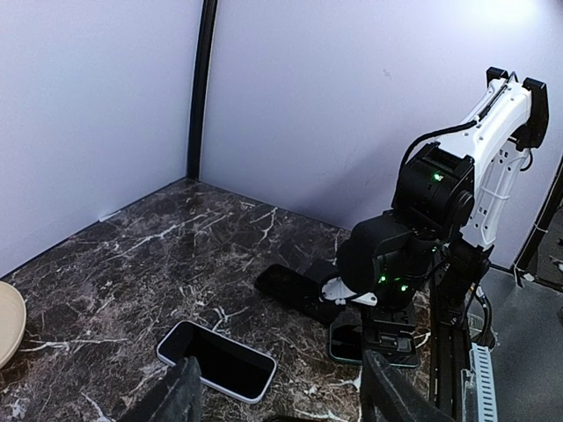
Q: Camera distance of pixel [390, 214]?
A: approximately 305 millimetres
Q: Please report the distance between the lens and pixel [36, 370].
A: approximately 273 millimetres
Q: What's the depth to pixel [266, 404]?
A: approximately 320 millimetres
